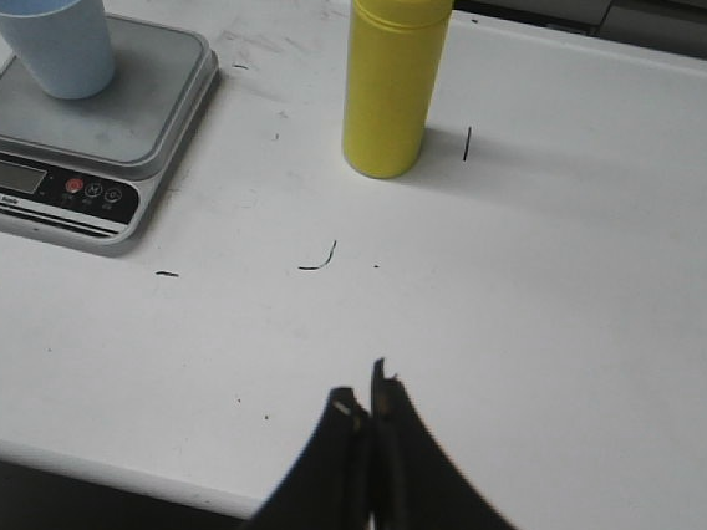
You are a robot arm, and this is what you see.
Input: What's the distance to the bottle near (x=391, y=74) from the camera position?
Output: 37.8 centimeters.
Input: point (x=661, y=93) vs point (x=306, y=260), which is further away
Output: Point (x=661, y=93).
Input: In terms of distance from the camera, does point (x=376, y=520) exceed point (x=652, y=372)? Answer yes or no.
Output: No.
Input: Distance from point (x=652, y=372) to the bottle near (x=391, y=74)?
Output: 26.7 centimeters.
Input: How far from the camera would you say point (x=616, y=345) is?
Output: 43.0 centimeters.
